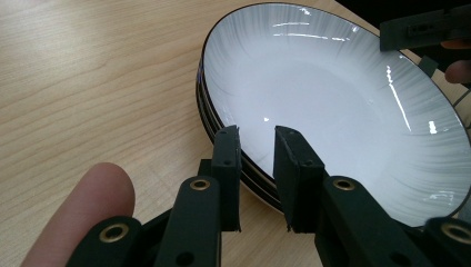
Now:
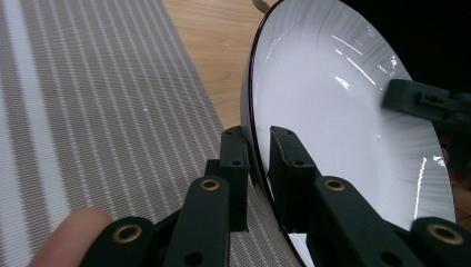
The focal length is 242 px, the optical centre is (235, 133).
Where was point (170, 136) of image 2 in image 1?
out of view
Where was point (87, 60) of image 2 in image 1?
out of view
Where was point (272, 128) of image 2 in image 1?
moved
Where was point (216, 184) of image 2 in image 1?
on the gripper
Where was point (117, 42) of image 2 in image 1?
out of view
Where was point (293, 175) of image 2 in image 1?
on the gripper
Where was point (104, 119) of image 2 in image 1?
out of view
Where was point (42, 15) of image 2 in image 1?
out of view
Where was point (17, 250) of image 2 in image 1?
out of view
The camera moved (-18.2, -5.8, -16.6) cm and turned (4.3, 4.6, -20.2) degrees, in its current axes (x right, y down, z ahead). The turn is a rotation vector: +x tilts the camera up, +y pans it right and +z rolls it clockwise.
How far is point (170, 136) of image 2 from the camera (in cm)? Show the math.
Same point in image 1: out of view, so can't triangulate
Estimated depth ≈ 22.9 cm
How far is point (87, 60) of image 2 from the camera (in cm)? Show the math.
Same point in image 1: out of view, so can't triangulate
Estimated depth ≈ 22.4 cm
